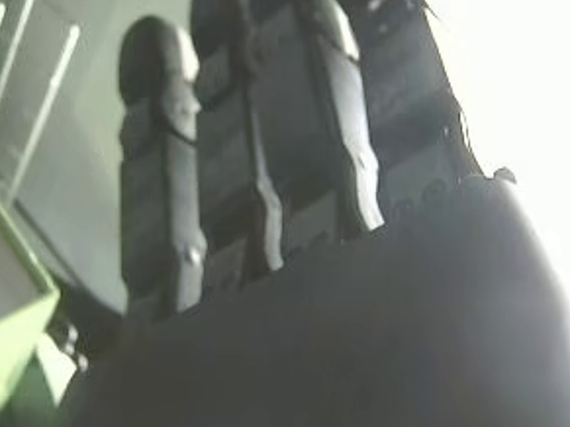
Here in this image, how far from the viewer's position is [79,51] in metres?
0.46

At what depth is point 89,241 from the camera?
530 millimetres

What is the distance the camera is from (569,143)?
1.338ft

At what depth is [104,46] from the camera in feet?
1.49

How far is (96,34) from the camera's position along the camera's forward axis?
450mm

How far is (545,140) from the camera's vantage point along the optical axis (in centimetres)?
41.0

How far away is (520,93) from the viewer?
39.9 cm

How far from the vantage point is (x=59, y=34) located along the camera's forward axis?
0.45 m
